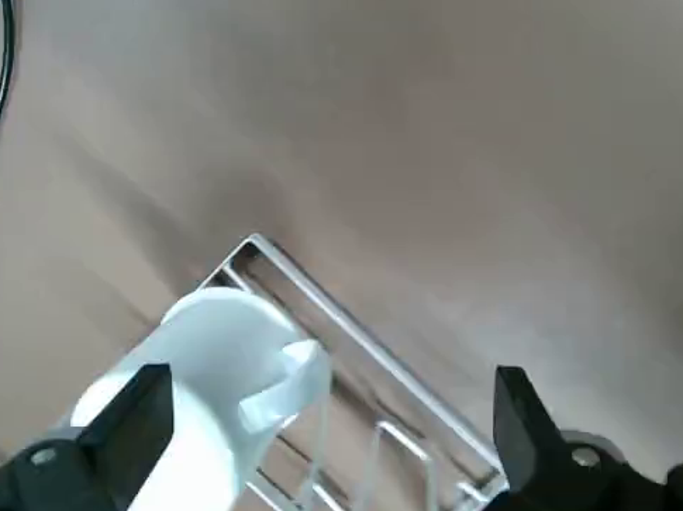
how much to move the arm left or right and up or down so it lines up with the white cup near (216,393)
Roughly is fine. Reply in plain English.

4 centimeters to the left and 2 centimeters down to line up with the white cup near (216,393).

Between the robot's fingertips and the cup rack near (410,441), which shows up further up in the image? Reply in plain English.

The robot's fingertips are further up in the image.

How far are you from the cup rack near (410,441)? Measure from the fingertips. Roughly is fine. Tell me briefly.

Estimated at 23 centimeters.

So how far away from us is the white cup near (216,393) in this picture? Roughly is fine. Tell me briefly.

Roughly 19 centimeters.

